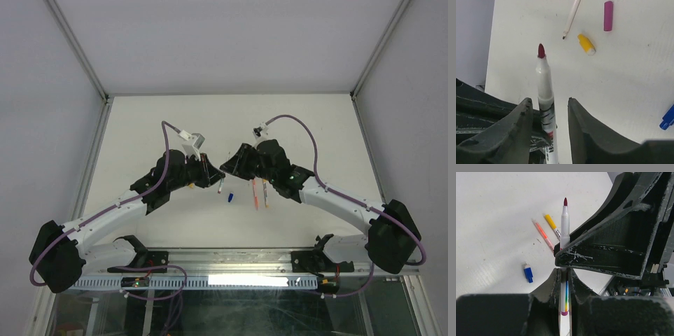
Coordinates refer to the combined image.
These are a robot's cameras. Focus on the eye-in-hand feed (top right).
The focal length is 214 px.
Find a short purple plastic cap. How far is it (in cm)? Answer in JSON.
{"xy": [608, 16], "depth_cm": 30.8}
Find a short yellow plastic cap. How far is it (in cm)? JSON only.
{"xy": [586, 44], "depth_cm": 33.9}
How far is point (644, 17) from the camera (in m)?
0.275
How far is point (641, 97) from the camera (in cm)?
28.0
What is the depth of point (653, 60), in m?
0.267
